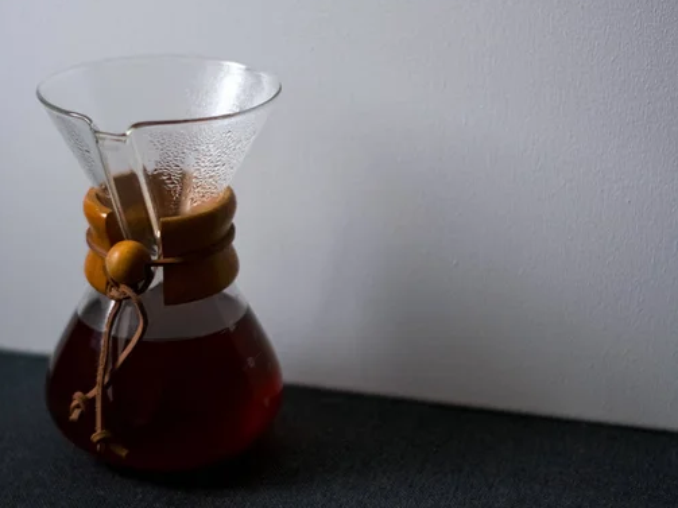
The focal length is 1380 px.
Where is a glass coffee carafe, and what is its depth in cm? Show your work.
Pixel: (163, 263)
Edges: (159, 57), (163, 469)
Apparent size = sqrt((163 - 159)^2 + (469 - 57)^2) = 412 px
Real size ≈ 22.1 cm
Depth = focal length * real size / apparent size = 1380 * 22.1 / 412 = 74.0 cm
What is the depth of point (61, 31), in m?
0.825
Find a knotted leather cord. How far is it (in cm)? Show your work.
Pixel: (139, 334)
Edges: (90, 439), (231, 227)
Apparent size = sqrt((231 - 90)^2 + (439 - 227)^2) = 255 px
Real size ≈ 13.4 cm
Depth = focal length * real size / apparent size = 1380 * 13.4 / 255 = 72.5 cm
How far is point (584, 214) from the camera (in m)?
0.789
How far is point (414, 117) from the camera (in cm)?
79.3
